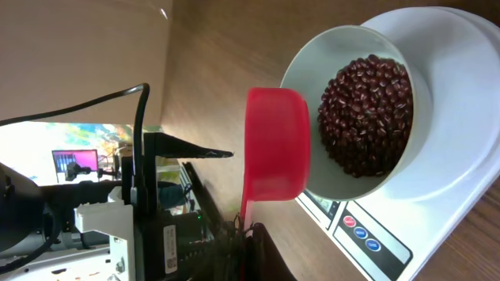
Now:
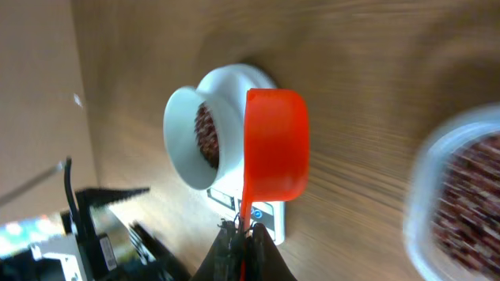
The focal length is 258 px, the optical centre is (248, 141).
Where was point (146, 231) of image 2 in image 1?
[198, 176]
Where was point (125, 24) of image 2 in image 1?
out of view
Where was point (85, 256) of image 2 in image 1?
[141, 245]
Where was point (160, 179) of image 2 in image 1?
[232, 129]
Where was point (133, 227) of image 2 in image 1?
[185, 166]
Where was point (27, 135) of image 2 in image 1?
[109, 38]
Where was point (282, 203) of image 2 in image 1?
[435, 256]
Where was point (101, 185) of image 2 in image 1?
[165, 111]
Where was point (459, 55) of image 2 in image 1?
out of view
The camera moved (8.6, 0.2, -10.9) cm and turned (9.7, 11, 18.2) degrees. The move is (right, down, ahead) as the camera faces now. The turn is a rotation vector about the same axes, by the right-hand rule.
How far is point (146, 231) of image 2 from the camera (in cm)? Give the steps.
Match in image 1: (198, 176)
Lens distortion: small
With the camera's turn undone = (198, 176) rotated by (-9.7, -11, -18.2) degrees = (164, 249)
Shift in x = 164 - 146 = 18 px
Pixels from centre = 164 - 248 = -84 px
Depth = (focal length * move right - pixels from centre * move ahead) / shift = (258 * 8.6 - (-84) * (-10.9)) / 18 = (2218.8 - 915.6) / 18 = 1303.2 / 18 = 72.4 cm
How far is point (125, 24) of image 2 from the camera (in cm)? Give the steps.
Match in image 1: out of view, so can't triangulate
Estimated depth ~ 57.5 cm
